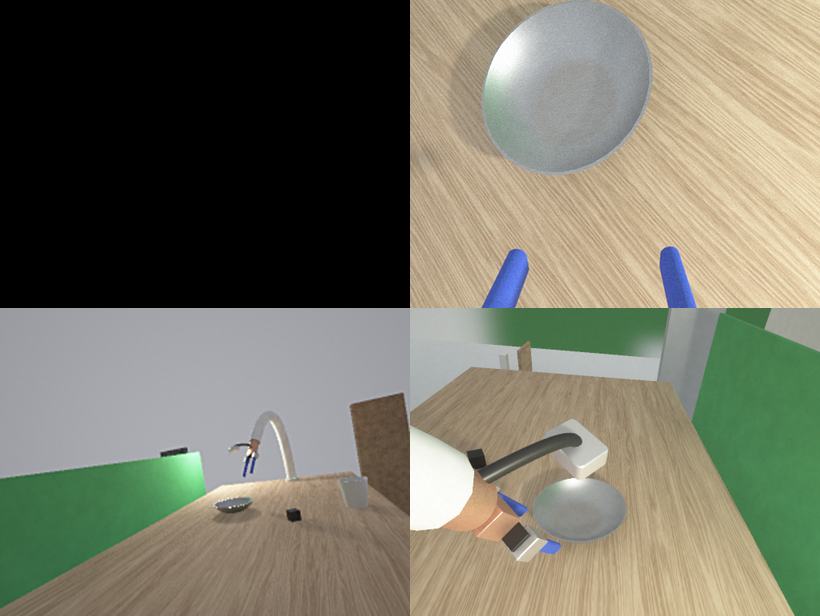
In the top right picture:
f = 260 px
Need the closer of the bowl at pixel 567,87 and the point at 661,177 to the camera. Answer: The point at 661,177.
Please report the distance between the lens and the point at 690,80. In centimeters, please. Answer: 26.7 cm.
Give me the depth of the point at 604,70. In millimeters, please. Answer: 288 mm.
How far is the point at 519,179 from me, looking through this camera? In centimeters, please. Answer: 29.5 cm.
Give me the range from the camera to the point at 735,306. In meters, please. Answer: 0.223 m.
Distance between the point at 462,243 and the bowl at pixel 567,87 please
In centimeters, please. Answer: 21.7 cm.
